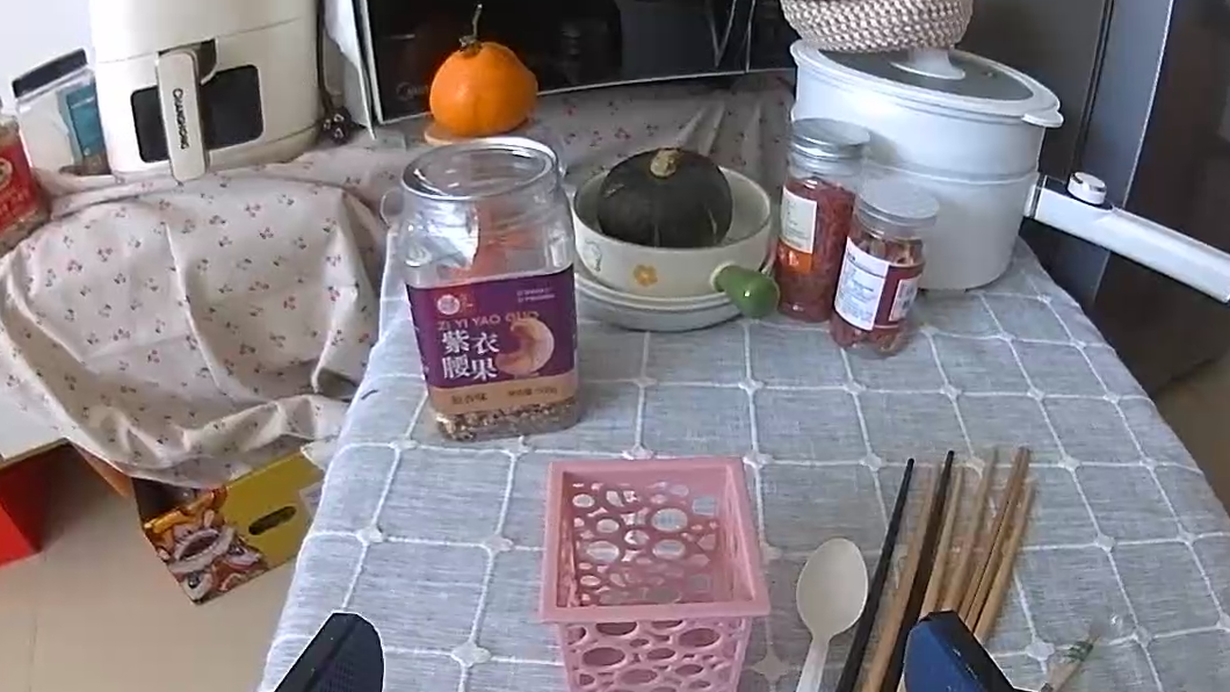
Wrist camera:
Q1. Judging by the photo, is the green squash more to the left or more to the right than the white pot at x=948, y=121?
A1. left

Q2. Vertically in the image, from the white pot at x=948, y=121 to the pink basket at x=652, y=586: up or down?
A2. down

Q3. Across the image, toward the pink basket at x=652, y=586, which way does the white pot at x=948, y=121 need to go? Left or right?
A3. left

